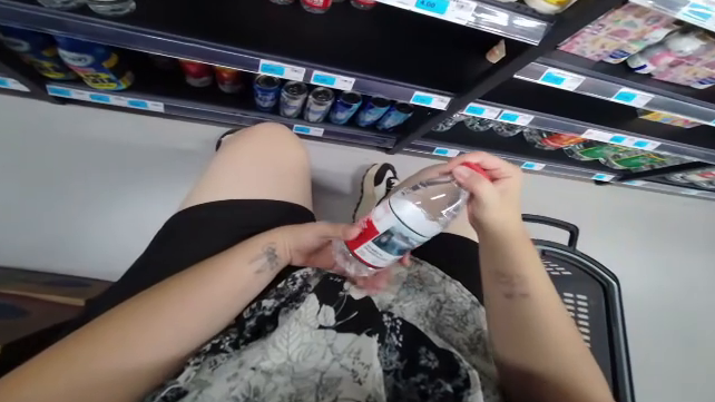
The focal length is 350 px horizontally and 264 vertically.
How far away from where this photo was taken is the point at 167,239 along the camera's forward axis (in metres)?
0.46

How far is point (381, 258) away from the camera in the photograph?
361mm

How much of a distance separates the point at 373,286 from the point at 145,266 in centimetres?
25.7

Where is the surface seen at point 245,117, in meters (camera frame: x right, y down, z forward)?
(-0.317, -0.310, 0.997)

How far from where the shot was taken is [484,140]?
1.09 meters

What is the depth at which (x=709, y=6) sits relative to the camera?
31.0 centimetres

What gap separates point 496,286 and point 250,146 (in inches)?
14.20

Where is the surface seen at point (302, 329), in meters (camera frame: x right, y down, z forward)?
(-0.043, 0.135, 0.361)

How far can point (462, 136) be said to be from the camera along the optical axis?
1.08 metres

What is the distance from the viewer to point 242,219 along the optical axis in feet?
1.55

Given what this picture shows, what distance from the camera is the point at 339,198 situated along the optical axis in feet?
3.40

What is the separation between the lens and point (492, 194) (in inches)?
12.14

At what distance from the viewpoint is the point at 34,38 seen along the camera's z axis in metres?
0.67

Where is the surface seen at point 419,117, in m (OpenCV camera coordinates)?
(0.156, -0.279, 0.867)
